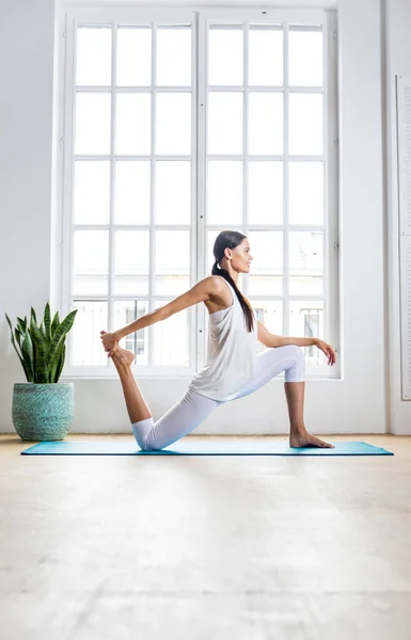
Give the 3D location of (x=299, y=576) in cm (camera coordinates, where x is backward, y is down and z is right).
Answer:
(-135, 50, 18)

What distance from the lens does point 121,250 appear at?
471cm

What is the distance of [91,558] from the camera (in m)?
1.49

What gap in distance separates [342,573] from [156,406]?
3.15 meters

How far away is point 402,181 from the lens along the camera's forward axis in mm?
4578

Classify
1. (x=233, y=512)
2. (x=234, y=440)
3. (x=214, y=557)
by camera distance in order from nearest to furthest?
(x=214, y=557) → (x=233, y=512) → (x=234, y=440)

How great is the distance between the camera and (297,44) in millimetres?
4832

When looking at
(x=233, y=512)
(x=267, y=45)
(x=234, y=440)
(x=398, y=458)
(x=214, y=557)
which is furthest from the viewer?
(x=267, y=45)

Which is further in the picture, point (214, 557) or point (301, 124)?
point (301, 124)

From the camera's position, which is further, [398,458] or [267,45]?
[267,45]

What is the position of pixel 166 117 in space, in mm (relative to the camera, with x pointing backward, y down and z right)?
(-4758, -1383, -270)

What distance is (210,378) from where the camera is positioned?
3.37 metres

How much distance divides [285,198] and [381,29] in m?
1.33

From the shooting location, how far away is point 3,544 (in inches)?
63.6

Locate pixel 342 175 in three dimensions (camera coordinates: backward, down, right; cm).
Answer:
(-464, -96, 91)

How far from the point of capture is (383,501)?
2.15 meters

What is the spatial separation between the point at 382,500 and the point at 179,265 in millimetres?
2796

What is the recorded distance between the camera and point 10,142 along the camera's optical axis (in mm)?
4586

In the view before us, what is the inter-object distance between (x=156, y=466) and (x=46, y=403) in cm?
124

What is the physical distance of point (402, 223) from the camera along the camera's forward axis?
455 centimetres

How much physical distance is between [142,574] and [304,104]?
405 cm

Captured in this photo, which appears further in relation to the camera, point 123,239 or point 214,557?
point 123,239

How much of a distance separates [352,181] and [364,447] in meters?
1.89
